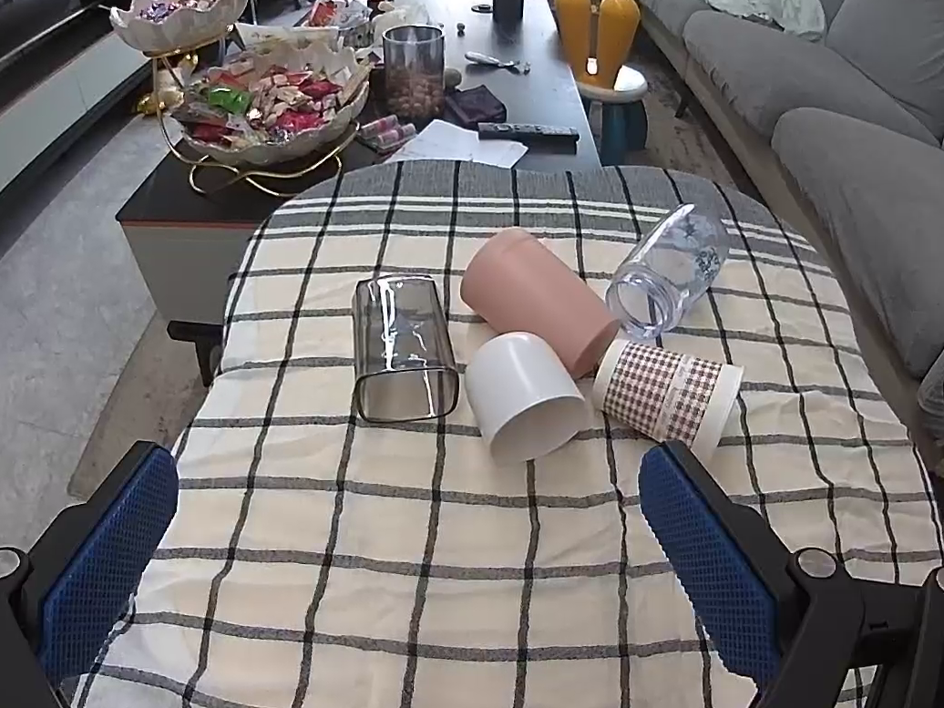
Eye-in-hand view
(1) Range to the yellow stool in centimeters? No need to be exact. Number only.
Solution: 133
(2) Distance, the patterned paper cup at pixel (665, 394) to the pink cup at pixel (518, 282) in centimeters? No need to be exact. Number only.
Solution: 13
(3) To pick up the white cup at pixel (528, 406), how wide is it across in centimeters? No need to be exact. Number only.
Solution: 6
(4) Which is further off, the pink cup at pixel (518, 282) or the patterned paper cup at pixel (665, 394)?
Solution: pink cup
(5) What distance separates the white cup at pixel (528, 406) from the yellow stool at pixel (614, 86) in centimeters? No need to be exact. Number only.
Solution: 128
